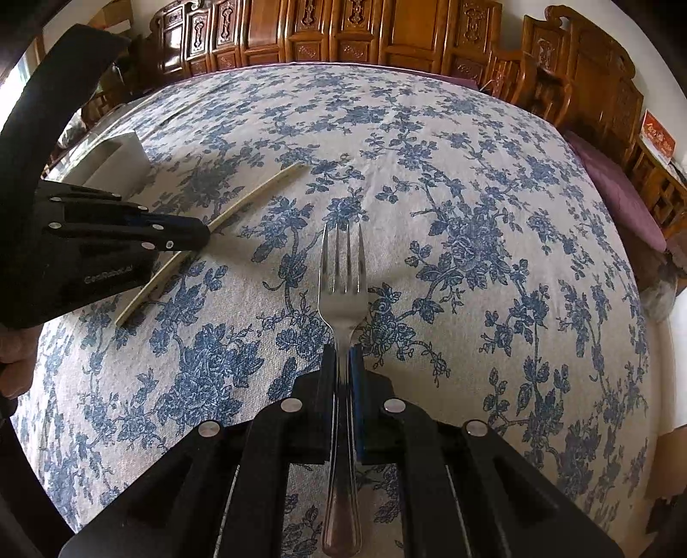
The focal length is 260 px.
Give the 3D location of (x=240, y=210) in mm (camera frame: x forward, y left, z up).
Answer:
(180, 75, 59)

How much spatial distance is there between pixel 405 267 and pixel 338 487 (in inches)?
4.88

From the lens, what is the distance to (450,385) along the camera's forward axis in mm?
119

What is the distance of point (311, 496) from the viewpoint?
93mm

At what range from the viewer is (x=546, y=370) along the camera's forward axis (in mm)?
118

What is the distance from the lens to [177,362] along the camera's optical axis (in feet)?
0.406

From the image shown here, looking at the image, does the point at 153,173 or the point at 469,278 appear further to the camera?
the point at 153,173

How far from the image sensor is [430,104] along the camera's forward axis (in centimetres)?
29.3

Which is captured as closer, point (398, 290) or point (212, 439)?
point (212, 439)

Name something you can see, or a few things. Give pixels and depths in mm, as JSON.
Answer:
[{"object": "steel fork", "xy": [343, 307], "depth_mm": 139}]

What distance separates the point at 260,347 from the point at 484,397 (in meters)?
0.120

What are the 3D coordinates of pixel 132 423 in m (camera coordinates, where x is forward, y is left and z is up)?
(0.103, 0.123, -0.078)

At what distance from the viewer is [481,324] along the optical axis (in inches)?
5.31

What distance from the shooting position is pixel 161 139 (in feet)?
0.882

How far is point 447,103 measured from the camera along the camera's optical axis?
0.304 meters

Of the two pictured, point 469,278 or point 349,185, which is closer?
point 469,278

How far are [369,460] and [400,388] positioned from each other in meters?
0.059

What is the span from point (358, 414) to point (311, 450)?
0.064 ft
